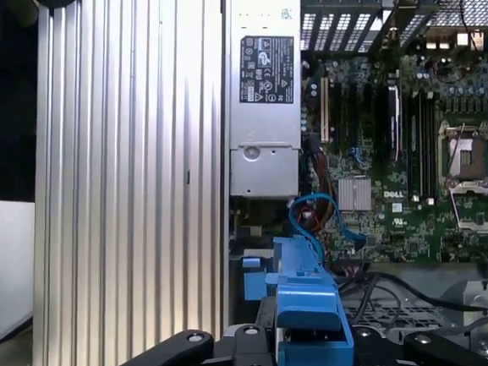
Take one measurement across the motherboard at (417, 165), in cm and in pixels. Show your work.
Real span ≈ 28.2 cm
Edge pixels: (417, 56), (417, 261)
Apparent span = 261 - 56 = 205 px
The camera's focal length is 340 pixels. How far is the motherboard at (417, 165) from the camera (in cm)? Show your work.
Depth = focal length × real span / apparent span = 340 × 28.2 / 205 = 46.8 cm
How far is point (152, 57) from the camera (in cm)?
47.5
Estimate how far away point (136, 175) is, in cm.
46.7
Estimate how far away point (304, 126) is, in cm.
45.2
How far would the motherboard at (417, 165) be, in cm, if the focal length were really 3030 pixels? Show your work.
Depth = focal length × real span / apparent span = 3030 × 28.2 / 205 = 416.8 cm
